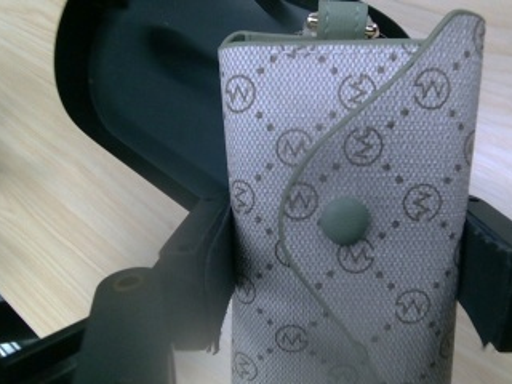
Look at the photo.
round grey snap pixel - [344, 218]
